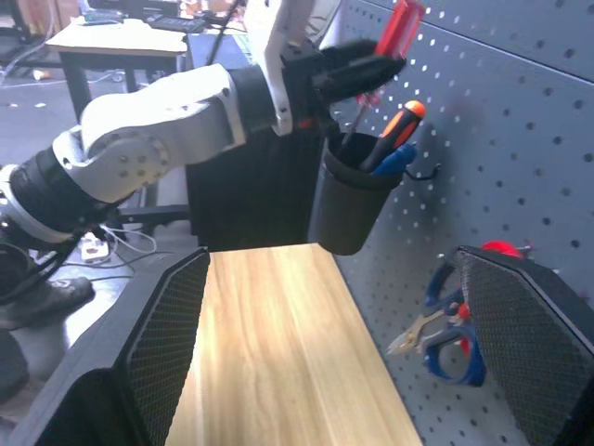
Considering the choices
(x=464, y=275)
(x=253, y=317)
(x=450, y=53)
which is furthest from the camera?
(x=253, y=317)

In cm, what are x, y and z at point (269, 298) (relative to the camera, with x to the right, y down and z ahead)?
(-3.5, 11.5, 55.3)

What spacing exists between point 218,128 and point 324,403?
1.112 ft

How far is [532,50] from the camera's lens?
0.244 meters

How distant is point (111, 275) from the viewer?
53.10 inches

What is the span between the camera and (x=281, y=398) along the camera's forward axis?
43.0 centimetres

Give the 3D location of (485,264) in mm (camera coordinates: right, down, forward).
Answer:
(47, 10, 89)

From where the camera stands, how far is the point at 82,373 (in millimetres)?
57

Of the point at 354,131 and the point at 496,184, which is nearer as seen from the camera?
the point at 496,184

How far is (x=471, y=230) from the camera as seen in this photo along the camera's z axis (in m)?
0.312

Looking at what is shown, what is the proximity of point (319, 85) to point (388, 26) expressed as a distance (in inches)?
2.81

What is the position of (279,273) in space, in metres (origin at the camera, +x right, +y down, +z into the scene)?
(-0.021, 0.084, 0.601)

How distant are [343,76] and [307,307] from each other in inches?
14.27

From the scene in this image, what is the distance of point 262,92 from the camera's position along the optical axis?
0.845 feet

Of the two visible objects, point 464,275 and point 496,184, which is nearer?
point 464,275

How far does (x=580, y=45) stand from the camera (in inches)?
8.43

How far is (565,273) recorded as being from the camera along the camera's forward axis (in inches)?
9.22

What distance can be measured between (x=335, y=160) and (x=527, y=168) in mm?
153

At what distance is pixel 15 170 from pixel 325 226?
275mm

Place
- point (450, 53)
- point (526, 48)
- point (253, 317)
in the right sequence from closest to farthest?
point (526, 48) < point (450, 53) < point (253, 317)

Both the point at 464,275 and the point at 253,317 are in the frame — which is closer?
the point at 464,275

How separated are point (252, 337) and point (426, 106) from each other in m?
0.354

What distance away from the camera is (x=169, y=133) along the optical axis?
25.0 centimetres
